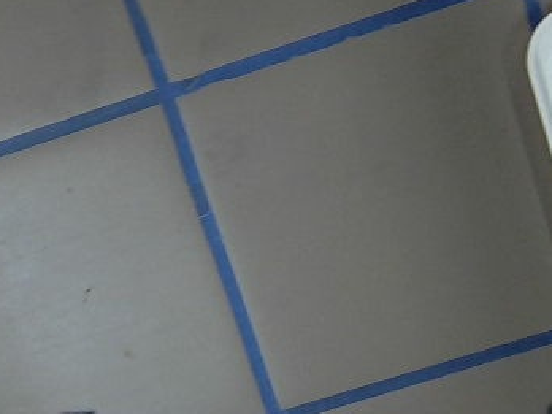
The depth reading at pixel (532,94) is 47 cm.
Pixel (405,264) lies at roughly 50 cm from the camera.
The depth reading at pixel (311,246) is 50 cm.
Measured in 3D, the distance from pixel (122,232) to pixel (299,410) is 17 cm.
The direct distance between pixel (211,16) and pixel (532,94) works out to 21 cm.
